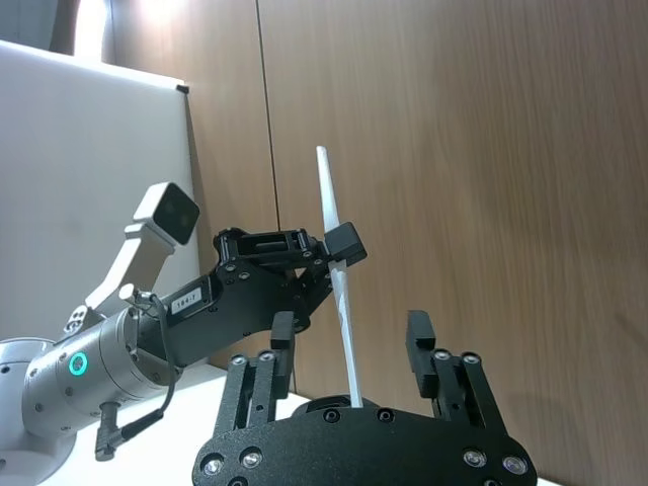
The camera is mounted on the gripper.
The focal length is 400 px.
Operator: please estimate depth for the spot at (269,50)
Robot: The spot at (269,50) sits about 0.626 m away.
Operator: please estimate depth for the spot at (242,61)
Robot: The spot at (242,61) sits about 0.685 m away.
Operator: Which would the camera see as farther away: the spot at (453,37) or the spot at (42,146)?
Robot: Farther: the spot at (42,146)
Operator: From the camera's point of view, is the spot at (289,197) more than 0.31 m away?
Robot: yes
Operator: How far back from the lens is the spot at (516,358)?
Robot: It's 0.387 m away.
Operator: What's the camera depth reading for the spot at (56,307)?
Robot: It's about 0.665 m away.
